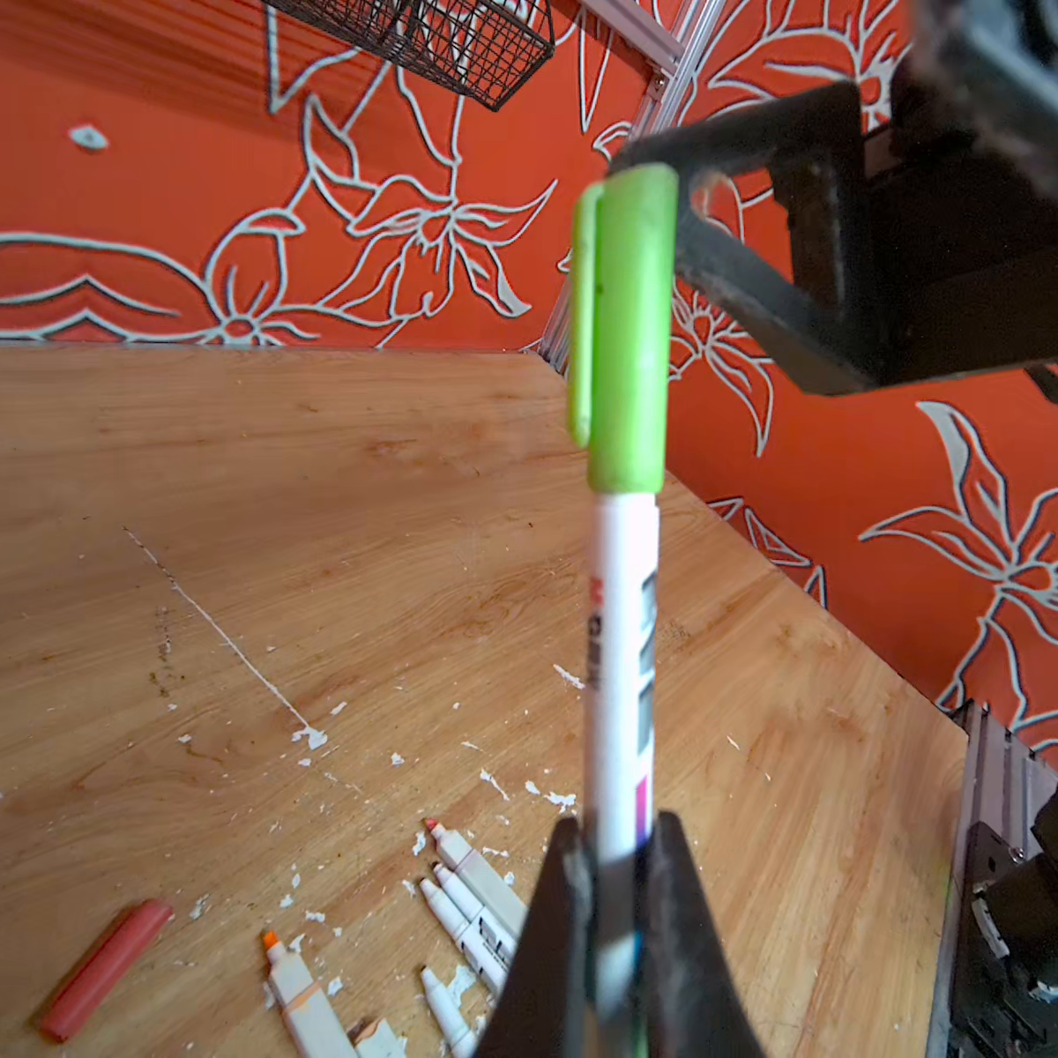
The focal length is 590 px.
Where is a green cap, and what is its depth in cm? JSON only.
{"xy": [624, 211], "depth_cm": 7.7}
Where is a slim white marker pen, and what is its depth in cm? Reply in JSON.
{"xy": [460, 927], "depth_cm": 27.6}
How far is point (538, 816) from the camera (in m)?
0.34
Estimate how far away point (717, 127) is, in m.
0.11
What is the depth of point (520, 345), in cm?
89.2
